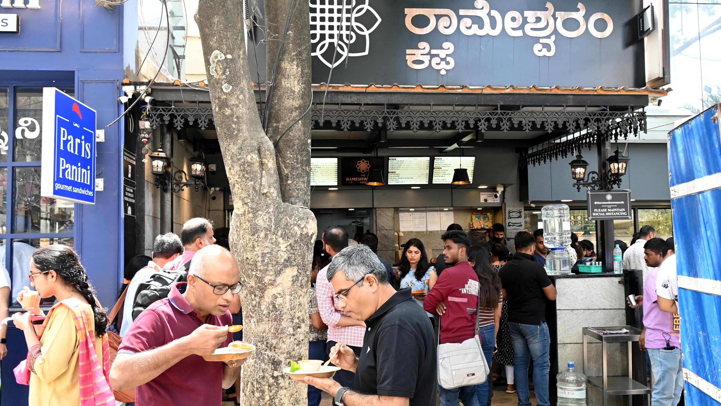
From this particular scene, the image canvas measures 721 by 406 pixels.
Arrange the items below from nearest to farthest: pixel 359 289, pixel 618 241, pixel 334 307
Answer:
pixel 359 289 < pixel 334 307 < pixel 618 241

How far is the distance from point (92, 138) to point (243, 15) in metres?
3.61

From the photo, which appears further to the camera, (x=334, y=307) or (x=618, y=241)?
(x=618, y=241)

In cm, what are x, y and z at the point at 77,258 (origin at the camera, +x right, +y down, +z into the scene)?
(-181, 36, 332)

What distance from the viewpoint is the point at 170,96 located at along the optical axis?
20.7 ft

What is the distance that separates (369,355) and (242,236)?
0.86 metres

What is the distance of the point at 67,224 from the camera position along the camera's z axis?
20.0 ft

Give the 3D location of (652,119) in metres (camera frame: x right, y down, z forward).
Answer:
(6.81, -1.95, 12.09)

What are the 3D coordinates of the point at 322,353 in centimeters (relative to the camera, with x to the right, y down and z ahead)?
(-38, 151, 521)

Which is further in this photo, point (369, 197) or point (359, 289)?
point (369, 197)

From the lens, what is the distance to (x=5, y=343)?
5211 millimetres

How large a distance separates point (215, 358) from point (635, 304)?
5747mm

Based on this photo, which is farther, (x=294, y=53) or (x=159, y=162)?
(x=159, y=162)

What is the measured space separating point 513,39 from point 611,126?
70.4 inches

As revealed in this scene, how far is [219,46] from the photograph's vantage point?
8.85 ft

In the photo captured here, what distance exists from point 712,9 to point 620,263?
326 inches

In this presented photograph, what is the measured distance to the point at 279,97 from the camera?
2.92 m

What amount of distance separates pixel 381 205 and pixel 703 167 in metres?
8.22

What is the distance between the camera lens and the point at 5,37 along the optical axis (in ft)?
19.6

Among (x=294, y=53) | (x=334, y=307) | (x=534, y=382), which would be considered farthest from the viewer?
(x=534, y=382)

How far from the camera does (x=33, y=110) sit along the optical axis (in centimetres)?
614

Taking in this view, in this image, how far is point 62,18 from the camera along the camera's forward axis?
6.06 m

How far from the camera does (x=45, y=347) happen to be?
9.35 feet
